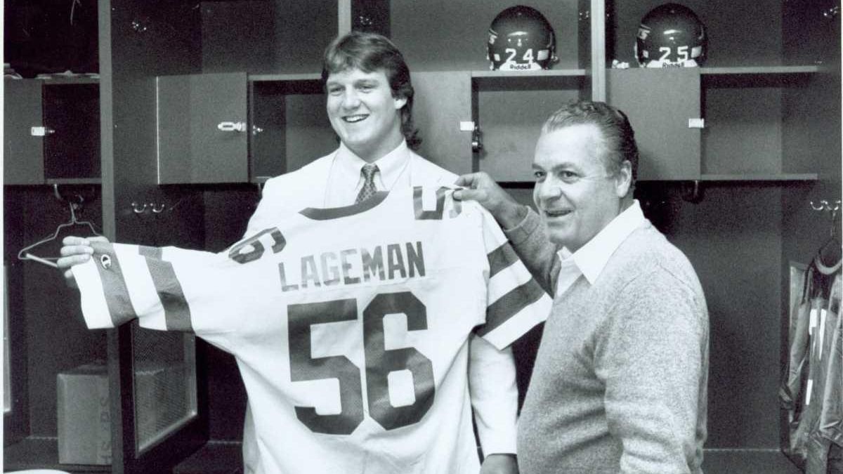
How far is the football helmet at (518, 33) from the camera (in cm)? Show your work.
Edge pixels: (487, 41), (556, 41)
True span ≈ 20.9 cm
Apparent span = 556 - 487 = 69 px
Focal length ≈ 840 px
Distance from the camera = focal length × true span / apparent span = 840 × 20.9 / 69 = 254.4 cm
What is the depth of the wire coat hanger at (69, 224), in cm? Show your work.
Edge pixels: (81, 196), (44, 265)
True span ≈ 26.2 cm
Apparent span = √((81 - 44)² + (265 - 196)²) = 78 px
Distance from the camera = focal length × true span / apparent span = 840 × 26.2 / 78 = 282.2 cm
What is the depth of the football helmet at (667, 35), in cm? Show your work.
Edge pixels: (635, 37), (707, 37)
True span ≈ 21.6 cm
Apparent span = 707 - 635 = 72 px
Distance from the camera = focal length × true span / apparent span = 840 × 21.6 / 72 = 252.0 cm
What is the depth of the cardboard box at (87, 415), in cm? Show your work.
Edge pixels: (81, 366), (84, 465)
True span ≈ 30.8 cm
Apparent span = √((84 - 81)² + (465 - 366)²) = 99 px
Distance from the camera = focal length × true span / apparent span = 840 × 30.8 / 99 = 261.3 cm
